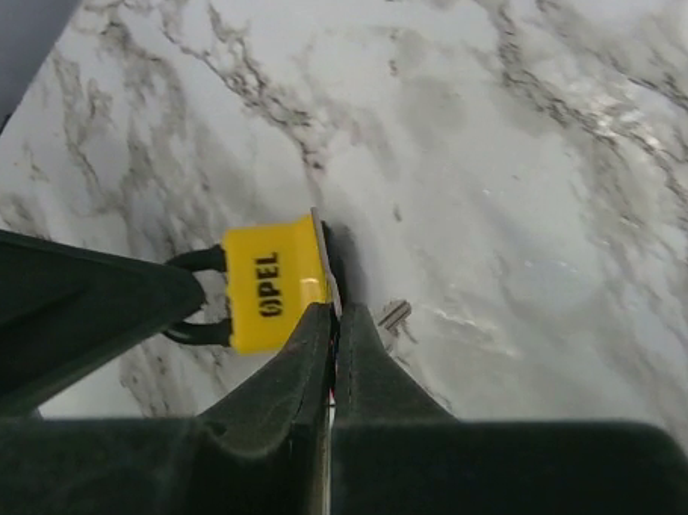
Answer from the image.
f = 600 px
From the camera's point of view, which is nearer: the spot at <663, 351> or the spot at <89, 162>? the spot at <663, 351>
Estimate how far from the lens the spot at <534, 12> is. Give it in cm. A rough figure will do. 19 centimetres
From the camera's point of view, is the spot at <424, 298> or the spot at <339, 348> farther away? the spot at <424, 298>
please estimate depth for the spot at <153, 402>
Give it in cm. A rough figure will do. 29 centimetres
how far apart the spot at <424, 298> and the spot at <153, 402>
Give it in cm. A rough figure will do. 15 centimetres
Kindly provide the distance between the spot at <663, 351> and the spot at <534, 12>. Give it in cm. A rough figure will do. 11 centimetres
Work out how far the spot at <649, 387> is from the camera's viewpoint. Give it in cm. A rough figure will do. 17 centimetres
